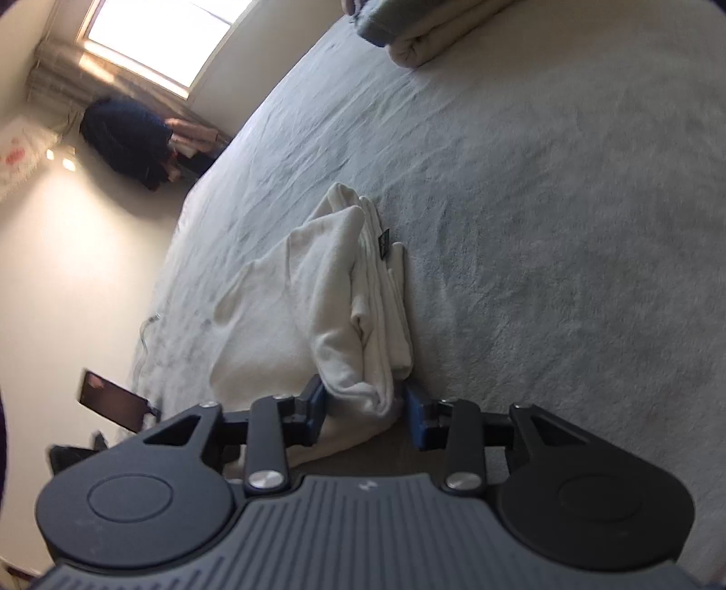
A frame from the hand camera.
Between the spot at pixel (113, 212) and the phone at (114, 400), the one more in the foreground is the phone at (114, 400).
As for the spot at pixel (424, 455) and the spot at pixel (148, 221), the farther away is the spot at pixel (148, 221).
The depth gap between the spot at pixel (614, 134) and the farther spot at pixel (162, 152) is 195.1 cm.
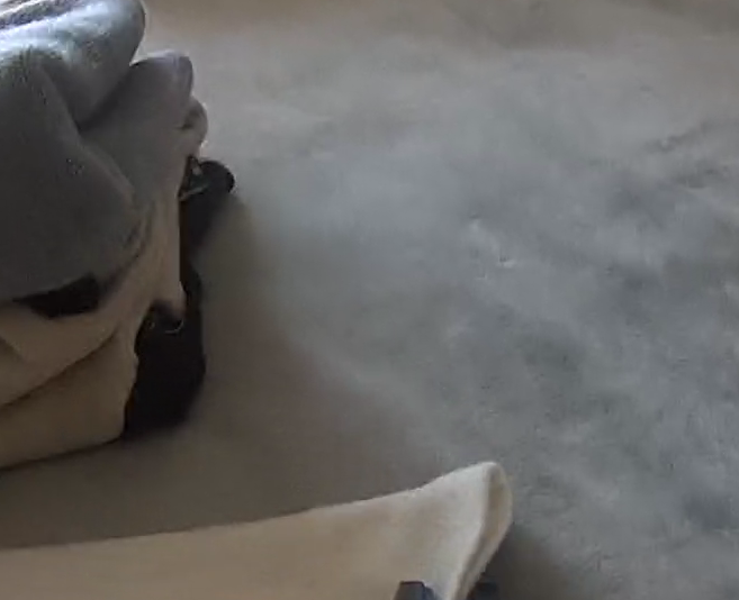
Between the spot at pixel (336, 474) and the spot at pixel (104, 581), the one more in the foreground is the spot at pixel (104, 581).
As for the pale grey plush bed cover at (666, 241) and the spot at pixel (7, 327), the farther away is the pale grey plush bed cover at (666, 241).
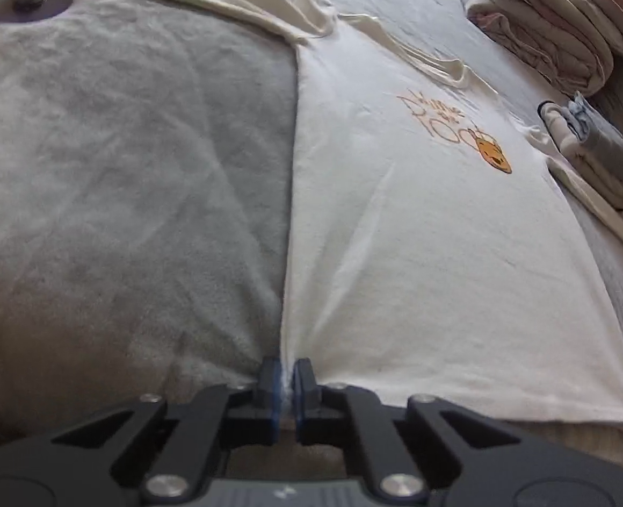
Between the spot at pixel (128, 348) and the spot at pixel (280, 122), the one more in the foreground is the spot at pixel (128, 348).
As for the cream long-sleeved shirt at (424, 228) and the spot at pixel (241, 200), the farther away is the cream long-sleeved shirt at (424, 228).
